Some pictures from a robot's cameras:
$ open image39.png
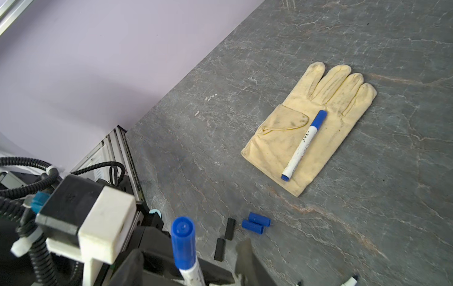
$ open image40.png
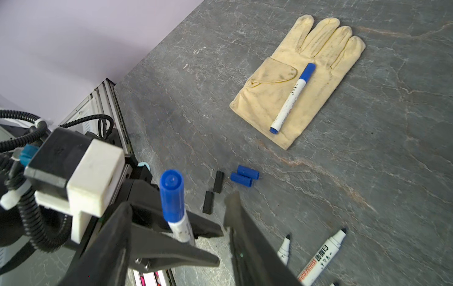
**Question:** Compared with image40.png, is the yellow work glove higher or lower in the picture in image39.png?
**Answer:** lower

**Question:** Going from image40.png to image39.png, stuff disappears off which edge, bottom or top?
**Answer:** bottom

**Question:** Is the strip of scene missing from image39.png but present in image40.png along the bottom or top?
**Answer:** bottom

